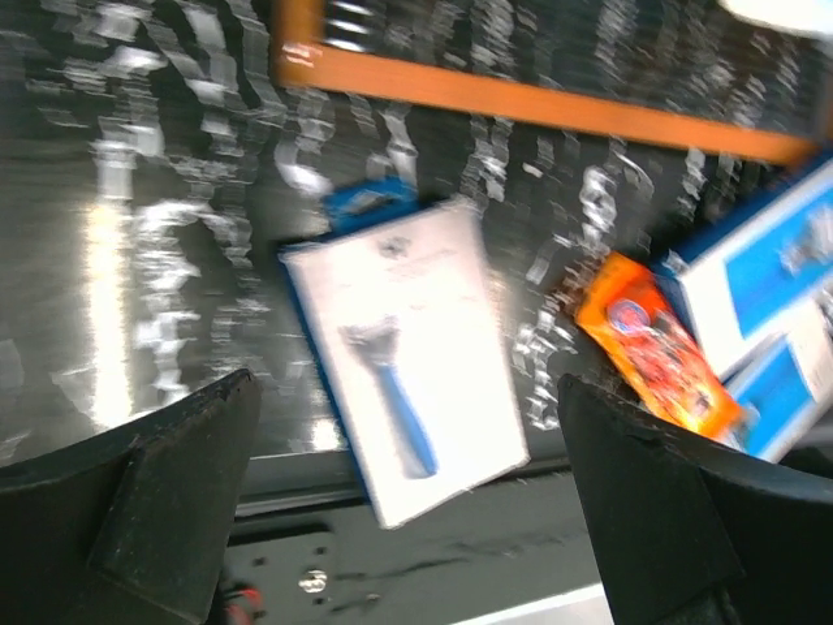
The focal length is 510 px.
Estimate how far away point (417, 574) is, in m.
0.384
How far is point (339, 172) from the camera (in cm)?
30.6
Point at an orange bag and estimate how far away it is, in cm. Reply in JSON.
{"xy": [622, 313], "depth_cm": 38.5}
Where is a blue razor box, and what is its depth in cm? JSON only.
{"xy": [733, 280], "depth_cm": 39.9}
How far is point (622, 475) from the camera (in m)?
0.105
